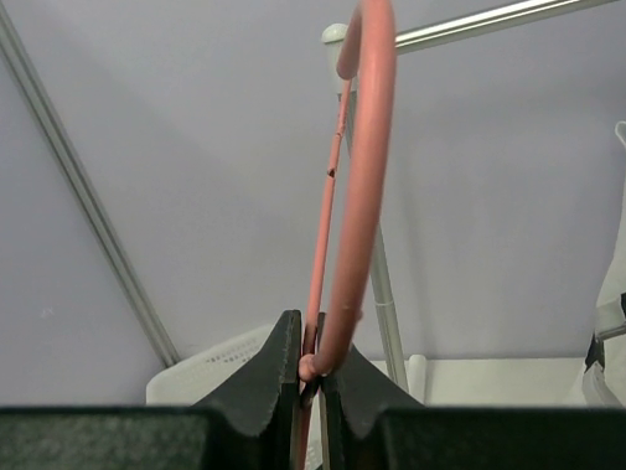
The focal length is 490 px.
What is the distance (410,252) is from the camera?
30.81 inches

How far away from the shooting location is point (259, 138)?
0.786 m

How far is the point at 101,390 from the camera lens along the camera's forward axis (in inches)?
37.67

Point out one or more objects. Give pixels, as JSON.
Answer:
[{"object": "hanger", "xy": [367, 143]}]

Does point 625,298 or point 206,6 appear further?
point 206,6

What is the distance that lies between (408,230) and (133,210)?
53.7 centimetres

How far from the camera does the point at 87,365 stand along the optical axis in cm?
93.7

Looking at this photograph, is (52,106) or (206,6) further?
(52,106)

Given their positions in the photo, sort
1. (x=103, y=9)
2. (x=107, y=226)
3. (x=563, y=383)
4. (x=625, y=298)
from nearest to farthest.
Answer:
(x=625, y=298) → (x=563, y=383) → (x=103, y=9) → (x=107, y=226)

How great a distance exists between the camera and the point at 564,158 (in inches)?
25.23

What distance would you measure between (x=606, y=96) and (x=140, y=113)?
2.299 ft

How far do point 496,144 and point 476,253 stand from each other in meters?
0.171

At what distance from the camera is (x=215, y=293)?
0.979m

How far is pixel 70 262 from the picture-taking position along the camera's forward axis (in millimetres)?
931

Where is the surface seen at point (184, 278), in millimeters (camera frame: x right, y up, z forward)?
(-264, -90, 992)

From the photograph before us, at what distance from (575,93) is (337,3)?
12.79 inches

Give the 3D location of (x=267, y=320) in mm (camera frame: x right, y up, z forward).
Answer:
(-91, -171, 964)

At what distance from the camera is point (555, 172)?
653mm
